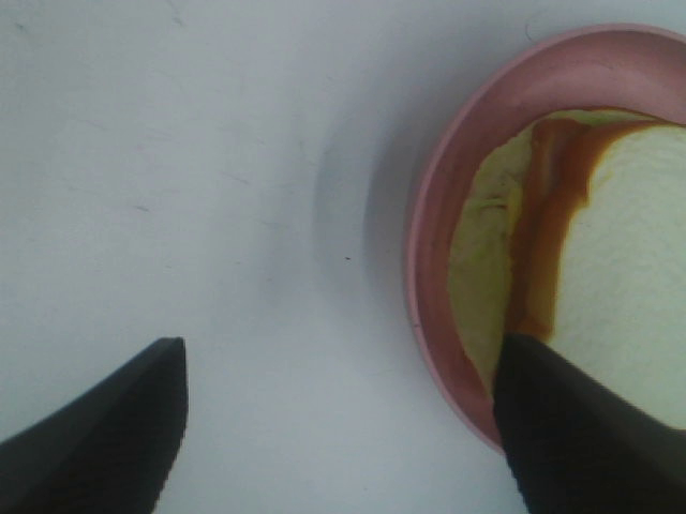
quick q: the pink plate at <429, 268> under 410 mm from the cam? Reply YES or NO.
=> YES
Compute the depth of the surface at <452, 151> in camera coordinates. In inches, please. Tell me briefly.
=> The surface at <452, 151> has a depth from the camera of 9.2 in.
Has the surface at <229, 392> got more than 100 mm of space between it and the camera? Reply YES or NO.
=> YES
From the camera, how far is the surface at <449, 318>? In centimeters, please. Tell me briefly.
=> Measured from the camera, the surface at <449, 318> is 25.3 cm away.
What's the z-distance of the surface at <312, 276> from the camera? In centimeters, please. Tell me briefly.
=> The surface at <312, 276> has a depth from the camera of 25.3 cm.
